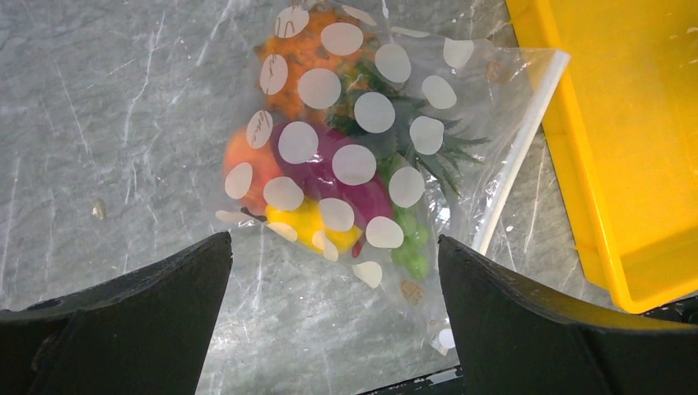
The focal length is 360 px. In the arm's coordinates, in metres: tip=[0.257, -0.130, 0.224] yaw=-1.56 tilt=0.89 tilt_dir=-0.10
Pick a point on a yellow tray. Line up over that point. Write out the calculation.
Yellow tray: at (621, 117)
Where the gripper would land: (318, 222)
Offset right in the image ≈ 0.340 m
Offset up in the image ≈ 0.113 m
Image right, in the arm's axes = (cos(yaw), sin(yaw)) = (cos(-1.56), sin(-1.56)) = (0.011, -1.000)
Image up, in the arm's axes = (-sin(yaw), cos(yaw)) = (1.000, 0.011)
Move = offset right · image right + offset up · image up = 0.340 · (0.011, -1.000) + 0.113 · (1.000, 0.011) = (0.117, -0.339) m
Goal = tip + move = (0.257, -0.130) + (0.117, -0.339) = (0.374, -0.469) m
Distance to move = √(0.117² + (-0.339)²) = 0.359 m
Already lined up (within 0.02 m)? 0.359 ≥ 0.02, so no
